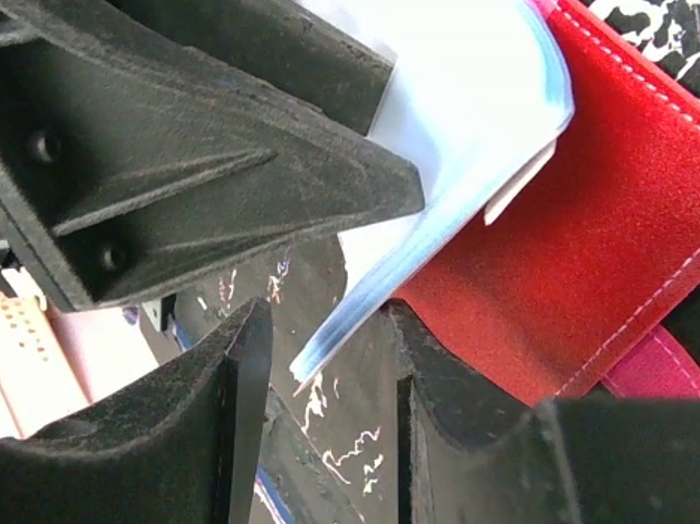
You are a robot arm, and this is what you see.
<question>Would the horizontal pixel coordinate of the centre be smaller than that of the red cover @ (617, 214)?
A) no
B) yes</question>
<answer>B</answer>
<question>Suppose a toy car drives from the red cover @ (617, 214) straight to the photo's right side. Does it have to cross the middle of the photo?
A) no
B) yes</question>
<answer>A</answer>
